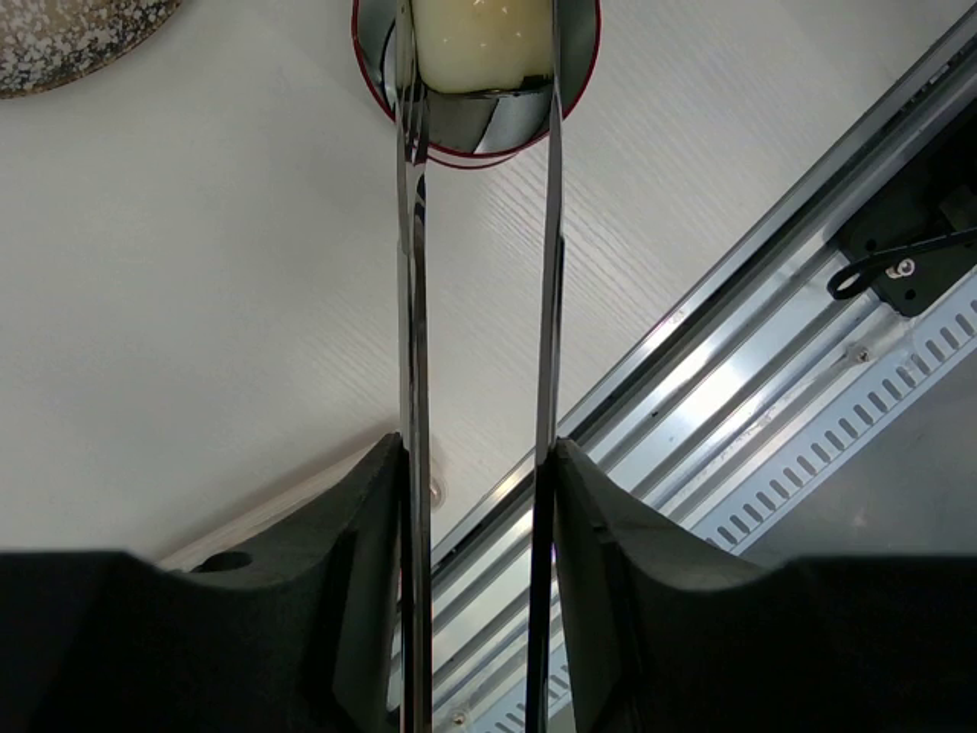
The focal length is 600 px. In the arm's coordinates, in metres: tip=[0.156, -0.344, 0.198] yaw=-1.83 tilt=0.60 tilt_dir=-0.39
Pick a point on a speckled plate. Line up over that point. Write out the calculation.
Speckled plate: at (55, 41)
Going straight down, the gripper lands at: (457, 314)
Error right in the image ≈ -0.182 m
Error up in the image ≈ 0.129 m
Image right, in the arm's axes = (cos(yaw), sin(yaw)) = (cos(-1.83), sin(-1.83)) = (-0.256, -0.967)
Image up, in the arm's axes = (-sin(yaw), cos(yaw)) = (0.967, -0.256)
Move = error right × image right + error up × image up = -0.182 × (-0.256, -0.967) + 0.129 × (0.967, -0.256) = (0.171, 0.143) m
Target = tip + move = (0.156, -0.344) + (0.171, 0.143) = (0.327, -0.201) m
Length of the move = √(0.171² + 0.143²) = 0.223 m
Lined up before moving (within 0.02 m)? 0.223 ≥ 0.02, so no
